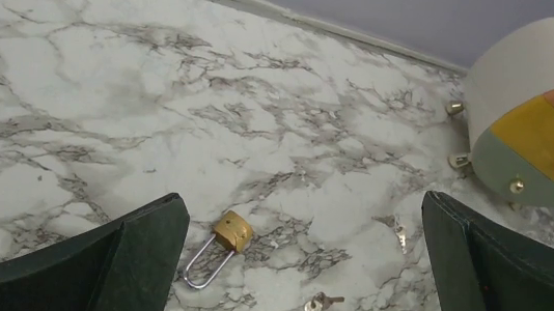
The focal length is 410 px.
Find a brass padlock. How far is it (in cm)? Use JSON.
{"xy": [232, 232], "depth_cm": 34.5}
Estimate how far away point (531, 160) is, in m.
0.573
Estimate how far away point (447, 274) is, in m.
0.123
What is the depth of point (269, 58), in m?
0.504
